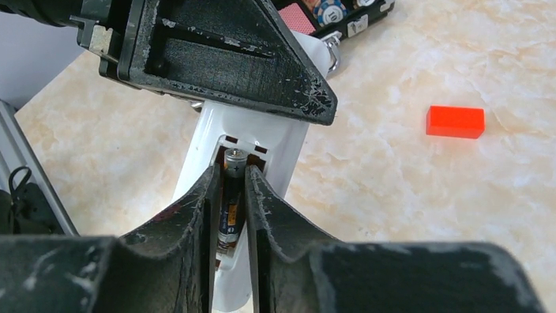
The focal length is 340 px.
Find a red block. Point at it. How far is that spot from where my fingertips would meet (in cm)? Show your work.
Where the fingertips would meet: pixel (231, 172), depth ≈ 14.9 cm
Red block: pixel (453, 121), depth ≈ 35.7 cm
Ahead = object depth - fingertip depth = 35.7 - 14.9 = 20.8 cm
Right of the fingertips ≈ 22.8 cm
Down from the fingertips ≈ -2.5 cm
Total distance = sqrt(ahead^2 + right^2 + down^2) = sqrt(20.8^2 + 22.8^2 + (-2.5)^2) = 31.0 cm
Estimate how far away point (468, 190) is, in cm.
34.9
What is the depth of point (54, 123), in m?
0.556
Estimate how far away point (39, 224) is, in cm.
45.7
